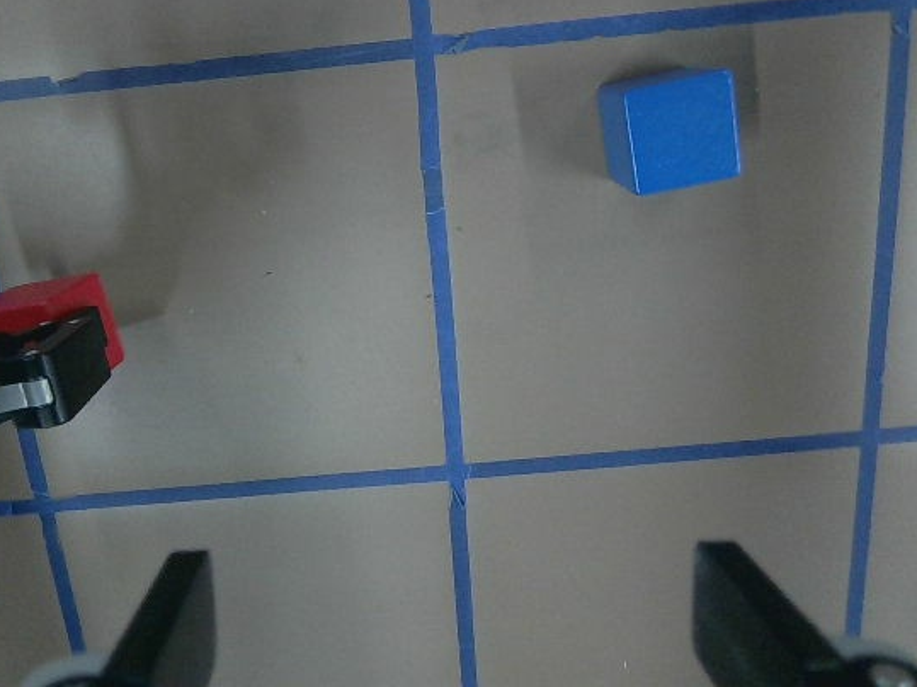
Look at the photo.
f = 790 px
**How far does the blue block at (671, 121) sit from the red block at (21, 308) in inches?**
11.8 inches

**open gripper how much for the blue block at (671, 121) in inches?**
2.4 inches

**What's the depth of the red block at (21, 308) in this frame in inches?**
13.5 inches

